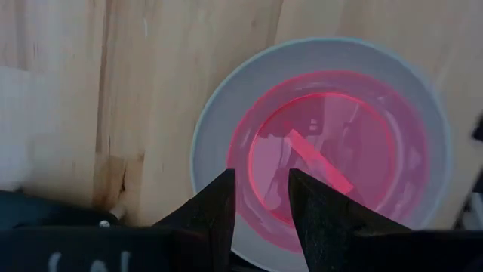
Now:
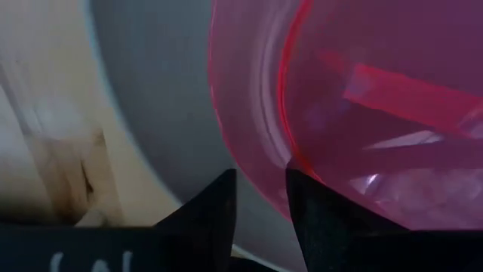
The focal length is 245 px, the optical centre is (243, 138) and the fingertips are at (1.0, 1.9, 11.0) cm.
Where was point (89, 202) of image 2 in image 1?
[119, 198]
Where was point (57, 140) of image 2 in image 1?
[115, 157]
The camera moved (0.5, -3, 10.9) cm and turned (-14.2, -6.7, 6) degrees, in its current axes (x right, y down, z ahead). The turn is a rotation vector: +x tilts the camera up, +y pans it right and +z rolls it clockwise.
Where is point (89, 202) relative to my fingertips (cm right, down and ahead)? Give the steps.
Match in image 1: (119, 198)
Lens distortion: small
With the camera's turn undone = (119, 198) rotated by (14.2, 6.7, -6) degrees = (160, 145)
Disparity in x = 160 − 89 = 71 px
Pixels from centre = 160 − 243 = -83 px
Depth = (focal length × move right − pixels from centre × move ahead) / disparity = (245 × 0.5 − (-83) × 10.9) / 71 = (122.5 − (-904.7)) / 71 = 1027.2 / 71 = 14.5 cm
Right of the camera = (x − centre x) × depth / focal length = (89 − 243) × 14.5 / 245 = -9.1 cm
Down from the camera = (y − centre y) × depth / focal length = (202 − 138) × 14.5 / 245 = 3.8 cm
Offset = (right, down, depth) − fingertips = (-9.1, 3.8, 14.5) − (1.0, 1.9, 11.0) = (-10.1, 1.9, 3.5) cm
Between the fingers? no
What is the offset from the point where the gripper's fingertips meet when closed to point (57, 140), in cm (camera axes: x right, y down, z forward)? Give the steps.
Match in image 1: (115, 157)
Lens distortion: small
With the camera's turn undone = (115, 157) rotated by (14.2, 6.7, -6) degrees = (148, 108)
Disparity in x = 148 − 57 = 91 px
Pixels from centre = 148 − 243 = -95 px
Depth = (focal length × move right − pixels from centre × move ahead) / disparity = (245 × 0.5 − (-95) × 10.9) / 91 = (122.5 − (-1035.5)) / 91 = 1158 / 91 = 12.7 cm
Right of the camera = (x − centre x) × depth / focal length = (57 − 243) × 12.7 / 245 = -9.6 cm
Down from the camera = (y − centre y) × depth / focal length = (140 − 138) × 12.7 / 245 = 0.1 cm
Offset = (right, down, depth) − fingertips = (-9.6, 0.1, 12.7) − (1.0, 1.9, 11.0) = (-10.6, -1.8, 1.7) cm
Between the fingers? no
